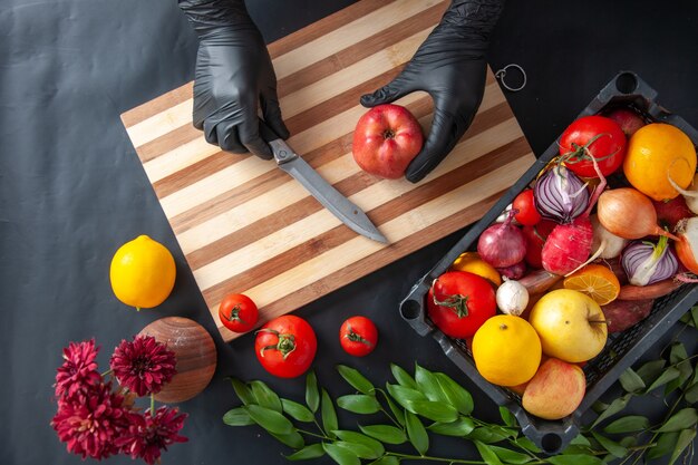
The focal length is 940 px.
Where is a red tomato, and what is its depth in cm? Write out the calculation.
Position in the image: (461, 303)
Endpoints: (428, 312), (493, 292)
Apparent size = √((493 - 428)² + (312 - 292)²) = 68 px
True size ≈ 6.7 cm
Distance from the camera = focal length × true size / apparent size = 940 × 6.7 / 68 = 92.6 cm
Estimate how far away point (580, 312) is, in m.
0.892
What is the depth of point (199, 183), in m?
1.084
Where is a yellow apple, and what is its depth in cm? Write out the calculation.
Position in the image: (569, 325)
Endpoints: (539, 300), (600, 350)
Apparent size = √((600 - 539)² + (350 - 300)²) = 79 px
True size ≈ 7.5 cm
Distance from the camera = focal length × true size / apparent size = 940 × 7.5 / 79 = 89.2 cm
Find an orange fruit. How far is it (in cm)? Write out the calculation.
Position in the image: (659, 161)
Endpoints: (656, 200), (663, 123)
Apparent size = √((663 - 656)² + (200 - 123)²) = 77 px
True size ≈ 7.3 cm
Distance from the camera = focal length × true size / apparent size = 940 × 7.3 / 77 = 89.1 cm
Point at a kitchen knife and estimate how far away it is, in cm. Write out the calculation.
Position in the image: (320, 186)
Endpoints: (260, 128), (386, 243)
Apparent size = √((386 - 260)² + (243 - 128)²) = 171 px
True size ≈ 19.1 cm
Distance from the camera = focal length × true size / apparent size = 940 × 19.1 / 171 = 105.0 cm
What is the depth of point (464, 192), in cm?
107.4
